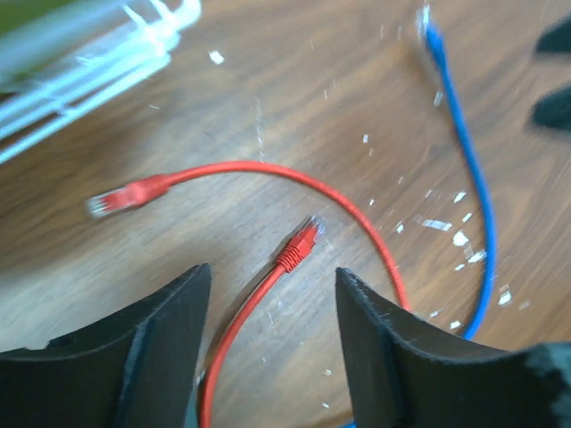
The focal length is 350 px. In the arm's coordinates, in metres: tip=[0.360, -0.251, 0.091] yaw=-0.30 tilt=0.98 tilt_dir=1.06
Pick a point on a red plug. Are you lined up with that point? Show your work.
Red plug: at (300, 245)
Going straight down, the gripper lands at: (240, 267)
Error right in the picture: about 0.036 m
Error up in the picture: about 0.014 m
Picture right, in the arm's axes = (cos(yaw), sin(yaw)) = (cos(-0.30), sin(-0.30)) = (0.955, -0.296)
Picture up, in the arm's axes = (-sin(yaw), cos(yaw)) = (0.296, 0.955)
Move = error right * picture right + error up * picture up = 0.036 * (0.955, -0.296) + 0.014 * (0.296, 0.955) = (0.039, 0.003) m
Target = tip + move = (0.360, -0.251) + (0.039, 0.003) = (0.399, -0.248) m
Length of the move = sqrt(0.039^2 + 0.003^2) = 0.039 m
Lined up (within 0.02 m)? 0.039 >= 0.02, so no
